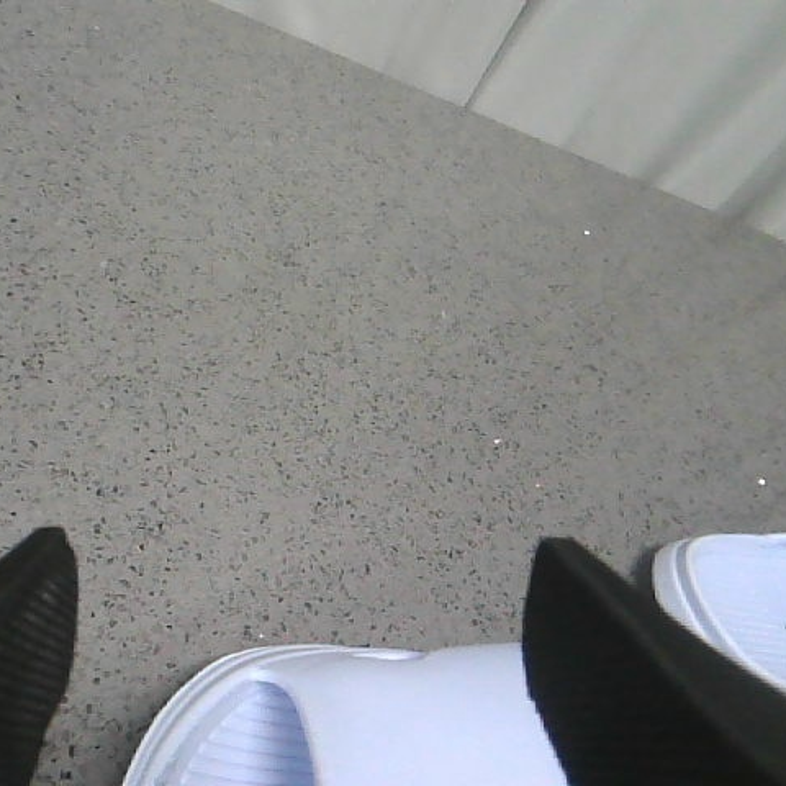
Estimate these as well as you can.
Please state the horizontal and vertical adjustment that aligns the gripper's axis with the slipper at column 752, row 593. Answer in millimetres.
Right by 207 millimetres, then down by 161 millimetres.
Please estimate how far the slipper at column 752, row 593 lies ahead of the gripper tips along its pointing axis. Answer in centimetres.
21.4 centimetres.
